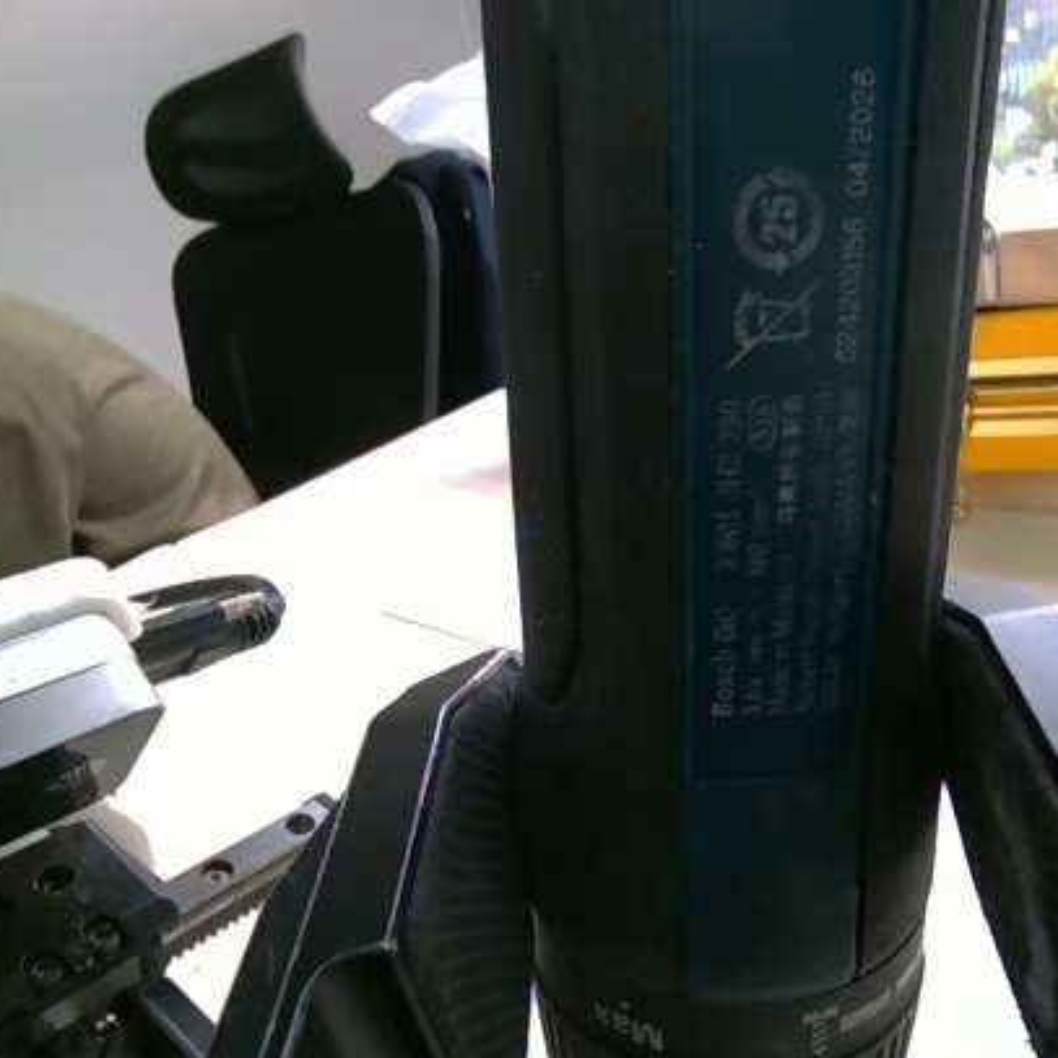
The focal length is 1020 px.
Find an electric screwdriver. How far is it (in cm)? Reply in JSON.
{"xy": [739, 183], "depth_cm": 6.2}
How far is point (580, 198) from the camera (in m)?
0.064
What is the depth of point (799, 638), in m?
0.071
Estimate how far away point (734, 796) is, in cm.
7.5
